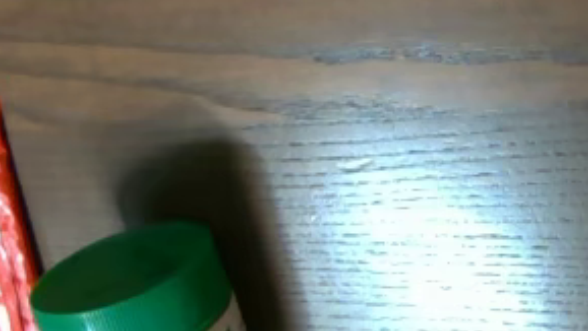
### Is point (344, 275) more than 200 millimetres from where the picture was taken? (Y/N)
Y

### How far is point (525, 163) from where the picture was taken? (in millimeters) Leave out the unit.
211

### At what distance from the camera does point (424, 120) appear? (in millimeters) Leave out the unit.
218

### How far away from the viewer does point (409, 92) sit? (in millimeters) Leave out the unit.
216

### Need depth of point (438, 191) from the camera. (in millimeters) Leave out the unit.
226

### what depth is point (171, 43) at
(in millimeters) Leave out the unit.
242

